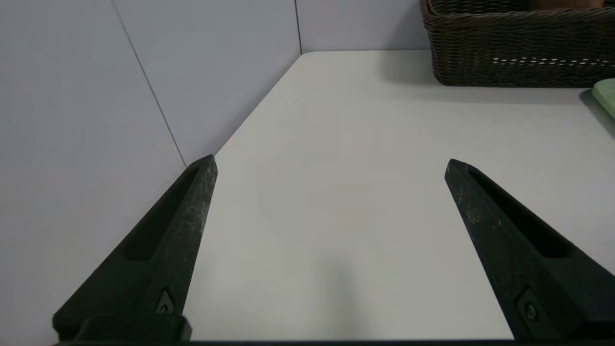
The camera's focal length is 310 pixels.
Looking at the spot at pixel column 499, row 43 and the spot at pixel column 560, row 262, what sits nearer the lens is the spot at pixel column 560, row 262.
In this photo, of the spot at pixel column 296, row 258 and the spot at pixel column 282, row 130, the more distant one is the spot at pixel column 282, row 130.
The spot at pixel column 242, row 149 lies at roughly 0.378 metres from the camera.
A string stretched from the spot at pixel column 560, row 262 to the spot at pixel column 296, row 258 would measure 0.191 metres.
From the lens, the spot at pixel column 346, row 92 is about 0.466 metres away.
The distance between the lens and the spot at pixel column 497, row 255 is 0.090 metres.
